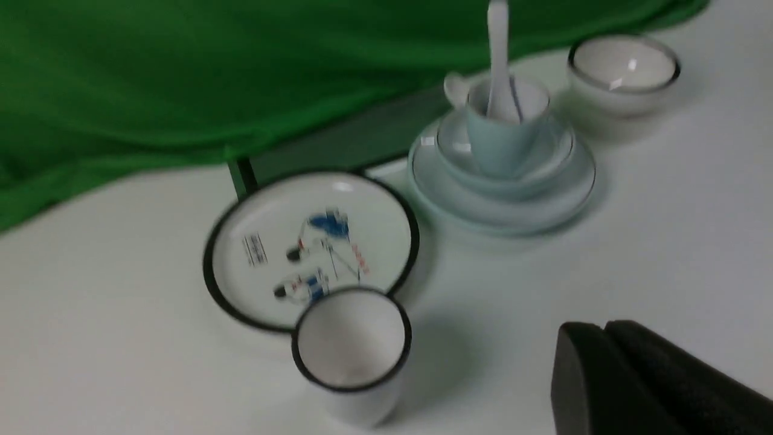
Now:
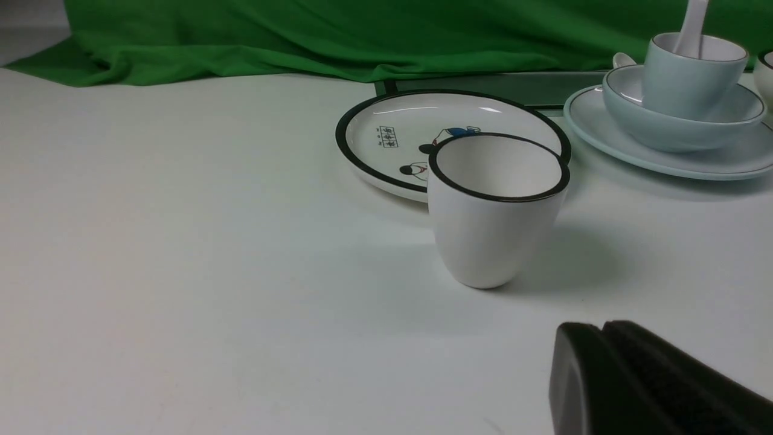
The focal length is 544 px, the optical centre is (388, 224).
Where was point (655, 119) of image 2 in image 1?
[483, 183]
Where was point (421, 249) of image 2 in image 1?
[308, 386]
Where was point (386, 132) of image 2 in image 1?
[253, 242]
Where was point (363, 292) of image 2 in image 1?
out of view
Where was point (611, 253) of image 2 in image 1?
[466, 337]
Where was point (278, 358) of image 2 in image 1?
out of view
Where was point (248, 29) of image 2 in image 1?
[80, 144]
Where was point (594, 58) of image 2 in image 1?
[429, 76]
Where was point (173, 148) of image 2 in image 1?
[45, 323]
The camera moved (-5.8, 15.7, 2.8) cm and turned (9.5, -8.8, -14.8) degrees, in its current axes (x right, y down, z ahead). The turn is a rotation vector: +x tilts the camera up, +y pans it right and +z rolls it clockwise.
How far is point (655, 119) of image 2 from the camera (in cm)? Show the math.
Same point in image 1: (483, 183)
Lens distortion: small
Without the rotation = (483, 183) rotated by (-9.5, 8.8, 14.8) degrees = (568, 311)
Parallax in y = 311 - 119 = 192 px
Pixels from centre = 311 - 224 = 87 px
Depth = (focal length * move down - pixels from centre * move ahead) / parallax = (544 * 15.7 - 87 * 2.8) / 192 = (8540.8 - 243.6) / 192 = 8297.2 / 192 = 43.2 cm
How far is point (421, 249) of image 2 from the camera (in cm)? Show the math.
Same point in image 1: (308, 386)
Lens distortion: small
Without the rotation = (308, 386) rotated by (-9.5, 8.8, 14.8) degrees = (337, 469)
Parallax in y = 469 - 249 = 220 px
Pixels from centre = 469 - 224 = 245 px
Depth = (focal length * move down - pixels from centre * move ahead) / parallax = (544 * 15.7 - 245 * 2.8) / 220 = (8540.8 - 686) / 220 = 7854.8 / 220 = 35.7 cm
